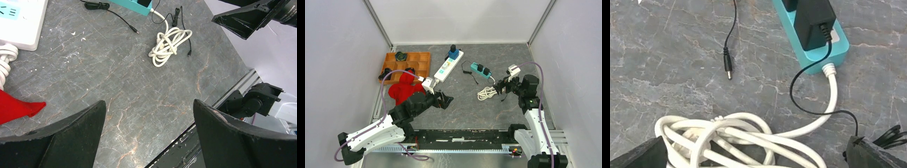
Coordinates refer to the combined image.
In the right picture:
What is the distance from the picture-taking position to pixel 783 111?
1.123 ft

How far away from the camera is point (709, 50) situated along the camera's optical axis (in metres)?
0.37

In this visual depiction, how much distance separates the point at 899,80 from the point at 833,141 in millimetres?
103

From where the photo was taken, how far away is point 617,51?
0.37 metres

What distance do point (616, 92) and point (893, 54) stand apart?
0.31 metres

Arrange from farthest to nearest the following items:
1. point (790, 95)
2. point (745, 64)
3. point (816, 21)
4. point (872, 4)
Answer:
point (872, 4) → point (745, 64) → point (790, 95) → point (816, 21)

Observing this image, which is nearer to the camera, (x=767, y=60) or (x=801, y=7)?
(x=801, y=7)

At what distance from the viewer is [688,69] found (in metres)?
0.36

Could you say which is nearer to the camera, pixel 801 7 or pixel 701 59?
pixel 801 7

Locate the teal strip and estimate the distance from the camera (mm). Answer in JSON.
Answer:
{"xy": [838, 52], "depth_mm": 336}

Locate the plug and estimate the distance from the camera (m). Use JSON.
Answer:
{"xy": [815, 19], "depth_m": 0.294}

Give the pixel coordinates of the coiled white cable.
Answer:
(742,159)

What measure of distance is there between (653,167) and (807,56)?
0.762 ft

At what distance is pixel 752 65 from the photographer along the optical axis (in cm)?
36.4

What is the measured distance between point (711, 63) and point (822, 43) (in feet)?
0.41

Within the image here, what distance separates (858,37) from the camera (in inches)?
14.89

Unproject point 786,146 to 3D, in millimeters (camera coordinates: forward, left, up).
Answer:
(324, -29, -64)

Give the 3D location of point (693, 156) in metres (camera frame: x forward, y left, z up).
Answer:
(0.269, 0.055, -0.061)

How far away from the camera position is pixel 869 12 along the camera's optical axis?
391 mm

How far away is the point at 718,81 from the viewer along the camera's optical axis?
35.6cm
